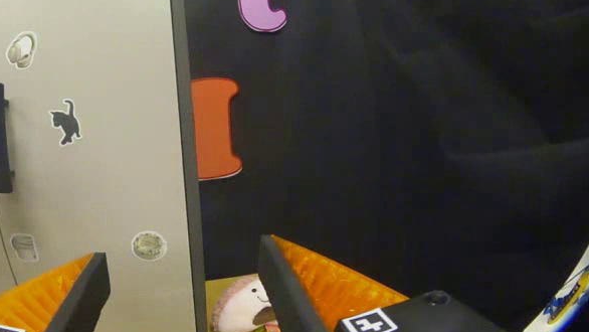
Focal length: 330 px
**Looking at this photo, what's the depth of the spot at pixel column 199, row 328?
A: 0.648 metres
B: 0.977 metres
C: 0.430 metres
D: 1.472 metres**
C

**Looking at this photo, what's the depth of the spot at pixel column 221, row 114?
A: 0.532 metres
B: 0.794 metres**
B

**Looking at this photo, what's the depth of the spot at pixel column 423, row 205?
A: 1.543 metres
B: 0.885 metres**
B

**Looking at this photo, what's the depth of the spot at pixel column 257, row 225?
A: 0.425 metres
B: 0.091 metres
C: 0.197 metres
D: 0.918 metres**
D

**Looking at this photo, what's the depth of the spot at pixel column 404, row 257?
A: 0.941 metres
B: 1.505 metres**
A

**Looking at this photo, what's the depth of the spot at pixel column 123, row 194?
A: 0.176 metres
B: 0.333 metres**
B

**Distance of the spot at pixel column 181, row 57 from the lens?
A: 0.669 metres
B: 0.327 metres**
B

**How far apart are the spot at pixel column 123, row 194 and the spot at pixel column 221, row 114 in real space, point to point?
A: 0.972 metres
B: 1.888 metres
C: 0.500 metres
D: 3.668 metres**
C

